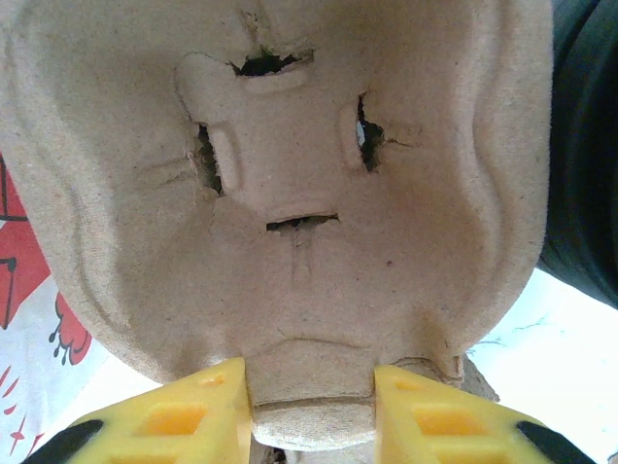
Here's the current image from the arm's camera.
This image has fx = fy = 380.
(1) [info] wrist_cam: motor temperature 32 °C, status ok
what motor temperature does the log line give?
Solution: 32 °C
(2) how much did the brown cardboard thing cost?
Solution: can't tell from a photo
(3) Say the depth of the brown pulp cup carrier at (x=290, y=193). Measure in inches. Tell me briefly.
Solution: The depth is 4.4 inches.
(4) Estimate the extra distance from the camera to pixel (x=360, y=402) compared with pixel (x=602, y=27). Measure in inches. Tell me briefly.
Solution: by 0.9 inches
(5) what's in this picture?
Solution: a brown moulded cardboard piece with four slits in it sits between two yellow gripper fingers, with a dark ridged object on the right and a red-and-white printed surface on the left.
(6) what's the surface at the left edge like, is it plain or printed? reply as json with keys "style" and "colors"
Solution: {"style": "printed", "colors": ["red", "white", "black"]}
